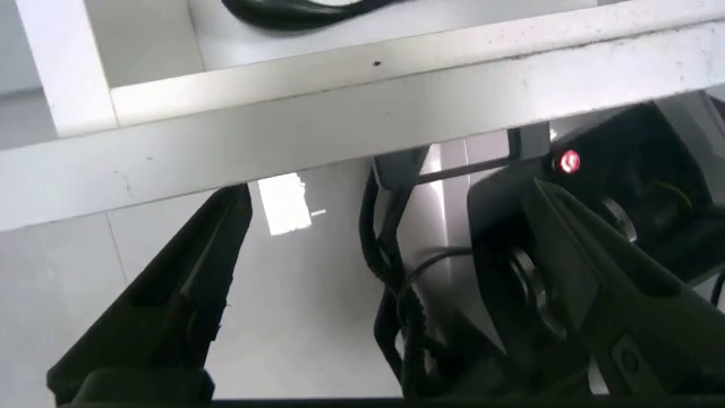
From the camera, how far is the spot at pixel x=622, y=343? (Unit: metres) 0.080 metres or so.
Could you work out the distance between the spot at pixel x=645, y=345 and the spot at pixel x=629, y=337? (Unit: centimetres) Estimated: 0.4 centimetres.
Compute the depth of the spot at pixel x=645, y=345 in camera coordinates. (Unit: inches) I'd estimate 2.9 inches.
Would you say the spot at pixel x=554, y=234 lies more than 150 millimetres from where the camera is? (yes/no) no
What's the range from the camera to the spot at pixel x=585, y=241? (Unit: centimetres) I'd say 9.6 centimetres.
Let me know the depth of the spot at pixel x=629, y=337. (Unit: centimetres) Depth: 7.8 centimetres.
